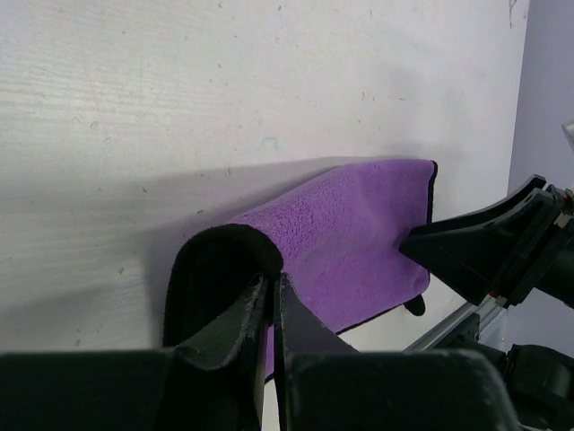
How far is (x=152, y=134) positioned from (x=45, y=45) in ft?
0.170

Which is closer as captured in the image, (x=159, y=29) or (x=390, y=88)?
(x=159, y=29)

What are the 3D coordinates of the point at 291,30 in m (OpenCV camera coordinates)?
(-0.001, -0.120, 0.222)

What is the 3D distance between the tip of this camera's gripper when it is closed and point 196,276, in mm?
45

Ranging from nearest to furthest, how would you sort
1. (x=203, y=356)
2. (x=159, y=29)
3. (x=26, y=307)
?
(x=203, y=356), (x=26, y=307), (x=159, y=29)

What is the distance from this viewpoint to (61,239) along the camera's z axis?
5.84 inches

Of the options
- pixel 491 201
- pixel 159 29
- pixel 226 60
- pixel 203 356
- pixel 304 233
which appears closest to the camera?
pixel 203 356

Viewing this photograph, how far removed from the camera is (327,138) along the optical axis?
26.1 cm

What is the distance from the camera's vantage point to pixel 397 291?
1.108ft

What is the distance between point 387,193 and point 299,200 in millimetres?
119

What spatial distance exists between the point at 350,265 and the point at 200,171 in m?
0.143

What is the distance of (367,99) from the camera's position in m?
0.288

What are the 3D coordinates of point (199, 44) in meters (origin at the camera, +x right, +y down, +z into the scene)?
(-0.048, -0.090, 0.180)

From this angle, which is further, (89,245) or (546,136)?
(546,136)

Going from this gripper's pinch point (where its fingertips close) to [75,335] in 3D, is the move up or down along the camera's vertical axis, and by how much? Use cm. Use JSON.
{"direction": "down", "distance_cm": 2.9}

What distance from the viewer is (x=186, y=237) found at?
0.190 meters

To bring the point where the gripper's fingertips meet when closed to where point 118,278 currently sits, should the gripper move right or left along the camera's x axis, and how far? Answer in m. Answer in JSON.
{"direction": "left", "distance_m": 0.076}

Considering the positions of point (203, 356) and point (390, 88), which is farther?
point (390, 88)

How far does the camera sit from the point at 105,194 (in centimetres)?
15.8

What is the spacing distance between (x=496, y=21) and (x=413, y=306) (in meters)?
0.401

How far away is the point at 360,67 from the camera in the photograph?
27.6 cm

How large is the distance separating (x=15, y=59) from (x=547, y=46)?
74.5cm

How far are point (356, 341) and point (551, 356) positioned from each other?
0.266m

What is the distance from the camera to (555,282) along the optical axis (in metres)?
0.261

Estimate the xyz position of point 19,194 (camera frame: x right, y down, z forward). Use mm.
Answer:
(-108, -9, 136)

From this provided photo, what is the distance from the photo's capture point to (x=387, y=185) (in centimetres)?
30.6

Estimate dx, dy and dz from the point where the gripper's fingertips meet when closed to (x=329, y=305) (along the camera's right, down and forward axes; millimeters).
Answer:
(36, 42, 118)
